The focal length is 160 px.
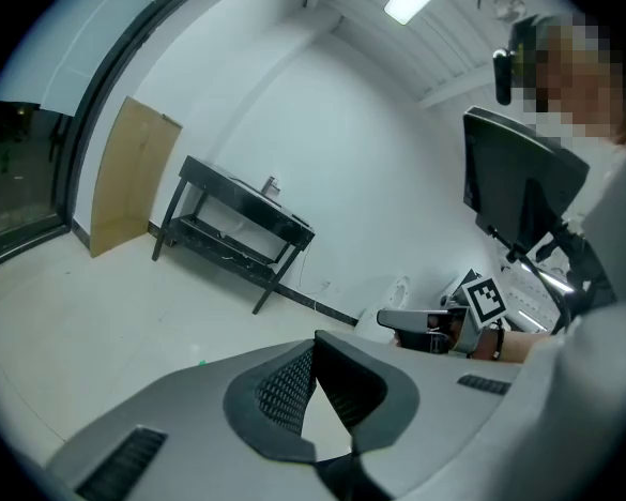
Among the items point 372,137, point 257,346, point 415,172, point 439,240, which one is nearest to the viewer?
point 257,346

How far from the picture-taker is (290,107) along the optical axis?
114.6 centimetres

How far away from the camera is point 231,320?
3.414ft

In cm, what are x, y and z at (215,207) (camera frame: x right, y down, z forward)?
(-88.7, -40.0, 132.5)

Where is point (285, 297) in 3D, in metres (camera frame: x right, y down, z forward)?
(-0.314, 0.526, 1.765)

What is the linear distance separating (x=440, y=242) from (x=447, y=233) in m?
0.168

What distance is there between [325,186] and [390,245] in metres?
0.965

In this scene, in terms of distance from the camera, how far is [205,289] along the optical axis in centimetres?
112.3

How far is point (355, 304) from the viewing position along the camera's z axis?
195.2 centimetres

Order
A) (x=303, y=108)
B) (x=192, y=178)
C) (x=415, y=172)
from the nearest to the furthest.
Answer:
1. (x=192, y=178)
2. (x=303, y=108)
3. (x=415, y=172)

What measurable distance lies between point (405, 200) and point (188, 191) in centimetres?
204.7

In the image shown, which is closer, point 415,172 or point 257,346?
point 257,346

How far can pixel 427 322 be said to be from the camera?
0.179m

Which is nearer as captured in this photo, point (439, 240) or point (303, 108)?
point (303, 108)

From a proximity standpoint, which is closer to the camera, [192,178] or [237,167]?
[192,178]

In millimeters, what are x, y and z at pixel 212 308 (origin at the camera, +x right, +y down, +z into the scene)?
(-724, 417, 1014)

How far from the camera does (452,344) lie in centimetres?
16.8

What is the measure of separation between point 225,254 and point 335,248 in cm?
103.7

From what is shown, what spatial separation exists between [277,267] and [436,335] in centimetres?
136.9

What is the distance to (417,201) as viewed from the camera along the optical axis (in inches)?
62.72

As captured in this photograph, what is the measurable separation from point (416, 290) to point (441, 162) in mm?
1709

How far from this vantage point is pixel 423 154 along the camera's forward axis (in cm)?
141.8

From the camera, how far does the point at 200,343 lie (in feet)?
2.443
